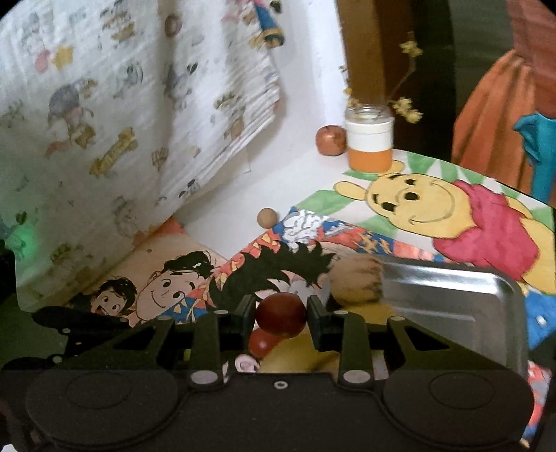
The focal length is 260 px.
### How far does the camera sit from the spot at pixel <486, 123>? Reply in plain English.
42.4 cm, roughly.

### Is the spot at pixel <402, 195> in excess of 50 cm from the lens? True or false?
False

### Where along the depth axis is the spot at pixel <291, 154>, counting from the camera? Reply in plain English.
The camera is 49.4 cm from the spot at pixel <291, 154>.

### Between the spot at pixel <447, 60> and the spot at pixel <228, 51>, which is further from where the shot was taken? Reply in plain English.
The spot at pixel <447, 60>.

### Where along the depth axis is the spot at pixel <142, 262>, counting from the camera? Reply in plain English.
Around 33.2 cm.

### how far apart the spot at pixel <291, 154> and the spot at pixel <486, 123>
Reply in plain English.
Roughly 48.5 cm.

